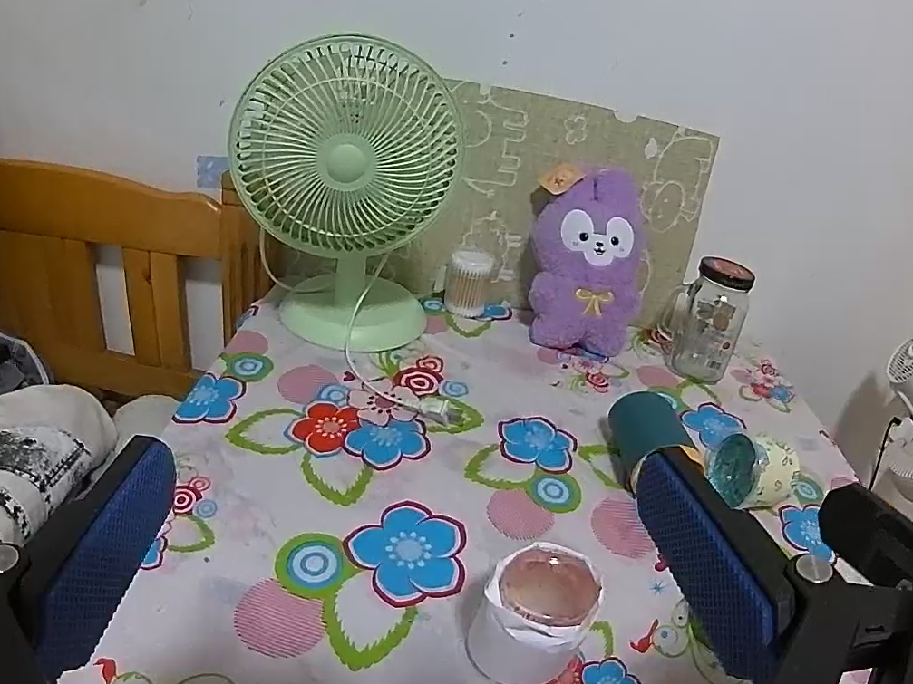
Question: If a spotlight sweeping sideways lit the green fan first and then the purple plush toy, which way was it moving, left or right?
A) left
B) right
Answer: B) right

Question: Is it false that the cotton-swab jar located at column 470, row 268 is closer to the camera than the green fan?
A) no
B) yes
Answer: B) yes

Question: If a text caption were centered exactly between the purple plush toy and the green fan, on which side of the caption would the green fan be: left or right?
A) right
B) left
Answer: B) left

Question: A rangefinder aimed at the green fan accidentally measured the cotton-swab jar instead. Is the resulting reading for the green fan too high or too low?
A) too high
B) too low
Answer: A) too high

